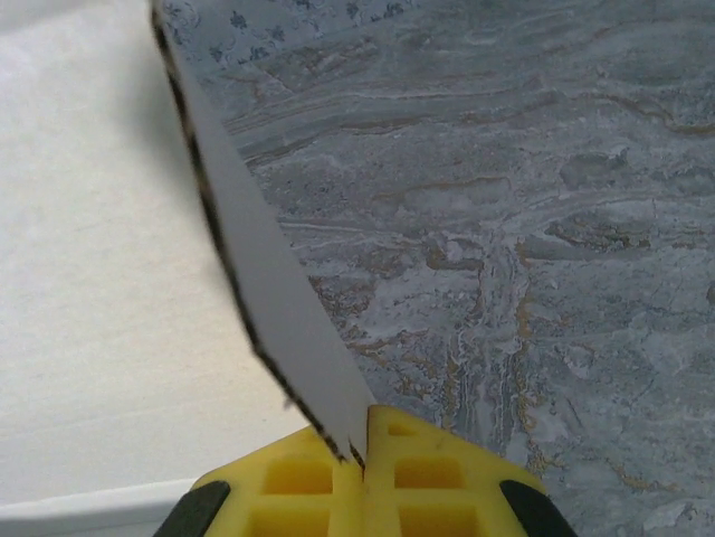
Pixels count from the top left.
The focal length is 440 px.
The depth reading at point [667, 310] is 166 millimeters.
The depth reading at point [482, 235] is 202 millimeters.
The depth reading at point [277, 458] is 72 millimeters.
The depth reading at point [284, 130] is 276 millimeters.
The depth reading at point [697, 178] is 194 millimeters.
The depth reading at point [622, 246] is 184 millimeters.
